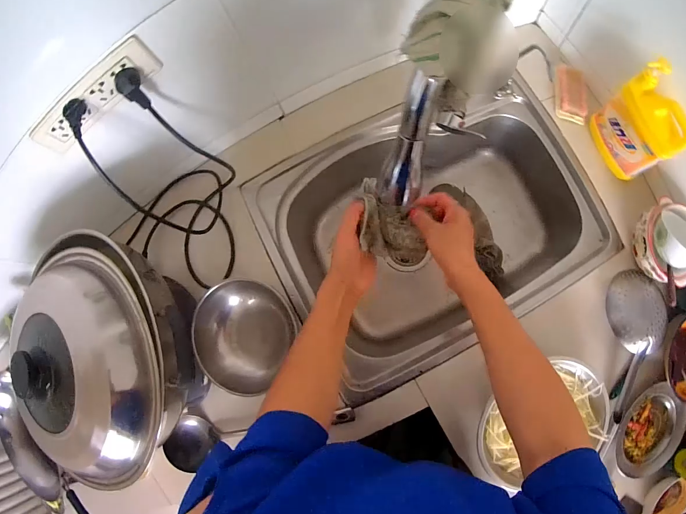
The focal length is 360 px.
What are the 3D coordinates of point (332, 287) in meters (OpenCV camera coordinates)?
(-0.013, 0.036, 0.428)

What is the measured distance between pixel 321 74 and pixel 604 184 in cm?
55.1

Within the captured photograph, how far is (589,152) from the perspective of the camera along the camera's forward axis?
0.54 meters

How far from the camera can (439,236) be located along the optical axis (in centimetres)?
39.5

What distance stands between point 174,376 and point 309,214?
0.48 meters

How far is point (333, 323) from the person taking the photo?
0.41 metres

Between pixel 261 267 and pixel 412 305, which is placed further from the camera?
pixel 412 305

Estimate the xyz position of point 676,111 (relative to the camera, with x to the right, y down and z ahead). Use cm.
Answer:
(49.4, -23.8, 33.4)

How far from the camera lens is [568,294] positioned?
1.730ft

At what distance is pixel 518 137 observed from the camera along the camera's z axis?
60.5 centimetres

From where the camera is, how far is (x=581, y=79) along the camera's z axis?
539 mm

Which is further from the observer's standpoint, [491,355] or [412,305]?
[412,305]

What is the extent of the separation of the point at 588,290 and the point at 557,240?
0.495 feet

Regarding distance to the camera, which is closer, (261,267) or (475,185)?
(261,267)

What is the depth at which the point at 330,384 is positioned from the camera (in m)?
0.39

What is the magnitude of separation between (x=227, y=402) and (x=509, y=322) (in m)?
0.54

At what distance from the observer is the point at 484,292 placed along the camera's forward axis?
0.35 meters

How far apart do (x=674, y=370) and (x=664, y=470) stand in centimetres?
23.7

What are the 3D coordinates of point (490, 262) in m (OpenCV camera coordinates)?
(0.304, 0.010, 0.698)

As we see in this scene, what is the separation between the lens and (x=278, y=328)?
1.667ft

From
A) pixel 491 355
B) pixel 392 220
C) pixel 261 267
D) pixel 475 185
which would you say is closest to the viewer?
pixel 491 355

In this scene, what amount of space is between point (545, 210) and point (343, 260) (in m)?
0.47

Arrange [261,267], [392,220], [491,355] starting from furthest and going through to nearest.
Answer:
[261,267] → [392,220] → [491,355]
